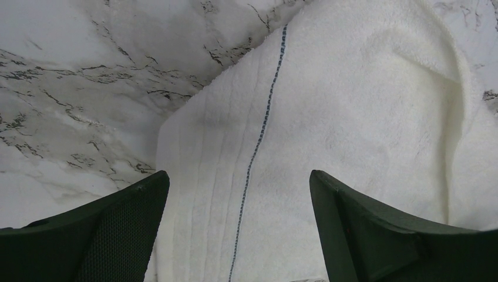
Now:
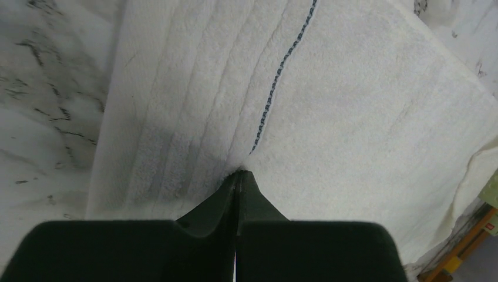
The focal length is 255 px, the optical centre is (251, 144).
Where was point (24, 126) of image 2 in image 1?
[97, 179]
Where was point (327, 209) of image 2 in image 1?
hidden
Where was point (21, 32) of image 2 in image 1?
[88, 137]
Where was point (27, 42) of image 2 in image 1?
[91, 141]
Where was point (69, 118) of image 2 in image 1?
[116, 172]
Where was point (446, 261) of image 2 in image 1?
out of view
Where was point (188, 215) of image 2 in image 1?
on the gripper
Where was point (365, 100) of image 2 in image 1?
[324, 122]
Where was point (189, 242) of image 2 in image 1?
on the gripper
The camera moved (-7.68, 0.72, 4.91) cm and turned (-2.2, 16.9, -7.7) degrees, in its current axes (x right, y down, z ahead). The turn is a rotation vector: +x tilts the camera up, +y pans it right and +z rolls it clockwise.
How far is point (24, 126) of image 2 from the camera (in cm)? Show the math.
In image 1: (97, 179)
Lens distortion: small
With the camera's turn undone = (97, 179) rotated by (2.2, -16.9, 7.7) degrees = (-35, 145)
Disparity in x = -35 - 24 = -59 px
Pixels from centre = -35 - 251 = -286 px
Depth = (focal length * move right - pixels from centre * move ahead) / disparity = (255 * (-7.68) - (-286) * 4.91) / (-59) = (-1958.4 - (-1404.26)) / (-59) = -554.14 / (-59) = 9.4 cm
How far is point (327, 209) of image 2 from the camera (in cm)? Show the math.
In image 1: hidden, so can't triangulate
Depth by eye ≈ 22.3 cm
